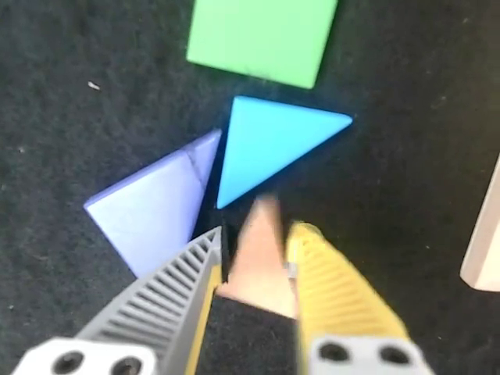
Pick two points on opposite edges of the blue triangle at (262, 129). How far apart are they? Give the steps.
True size ≈ 2.3 cm
Edge pixels: (241, 97), (286, 166)
Size in pixels = √((286 − 241)² + (166 − 97)²) = 82 px
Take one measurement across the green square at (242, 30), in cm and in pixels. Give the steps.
True size ≈ 3.4 cm
Edge pixels: (192, 22), (324, 44)
Size in pixels = √((324 − 192)² + (44 − 22)²) = 134 px
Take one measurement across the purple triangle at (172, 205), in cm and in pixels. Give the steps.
True size ≈ 2.5 cm
Edge pixels: (150, 165), (190, 238)
Size in pixels = √((190 − 150)² + (238 − 165)²) = 83 px
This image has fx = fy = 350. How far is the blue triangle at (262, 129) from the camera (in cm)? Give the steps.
Distance from the camera = focal length × true size ÷ size in pixels = 350 × 2.3 ÷ 82 = 9.8 cm
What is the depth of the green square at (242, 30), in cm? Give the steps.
Distance from the camera = focal length × true size ÷ size in pixels = 350 × 3.4 ÷ 134 = 8.9 cm
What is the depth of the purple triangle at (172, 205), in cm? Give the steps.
Distance from the camera = focal length × true size ÷ size in pixels = 350 × 2.5 ÷ 83 = 10.5 cm
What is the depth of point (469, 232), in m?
0.120
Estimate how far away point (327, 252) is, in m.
0.110
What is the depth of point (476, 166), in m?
0.113
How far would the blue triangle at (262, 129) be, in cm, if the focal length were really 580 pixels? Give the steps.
Distance from the camera = focal length × true size ÷ size in pixels = 580 × 2.3 ÷ 82 = 16.3 cm
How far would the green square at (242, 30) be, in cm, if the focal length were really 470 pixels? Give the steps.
Distance from the camera = focal length × true size ÷ size in pixels = 470 × 3.4 ÷ 134 = 11.9 cm
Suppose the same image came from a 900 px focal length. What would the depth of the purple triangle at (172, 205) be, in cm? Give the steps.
Distance from the camera = focal length × true size ÷ size in pixels = 900 × 2.5 ÷ 83 = 27.1 cm
